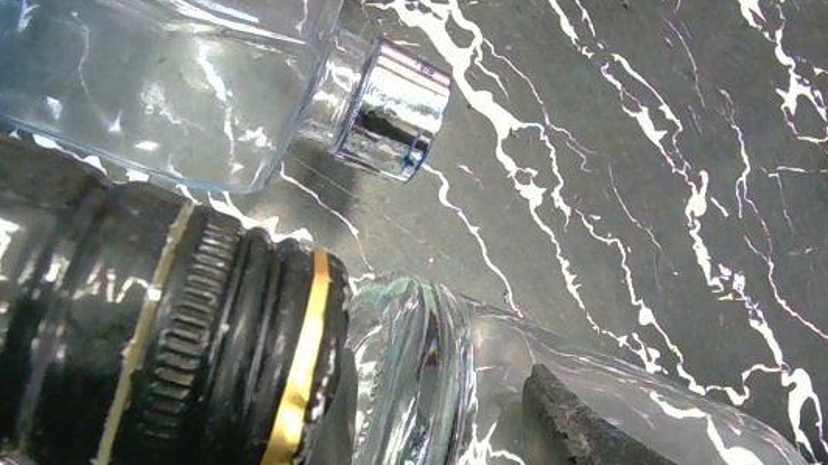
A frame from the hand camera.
The horizontal offset in the image from the tool tip to the dark bottle is 4.7 cm left.
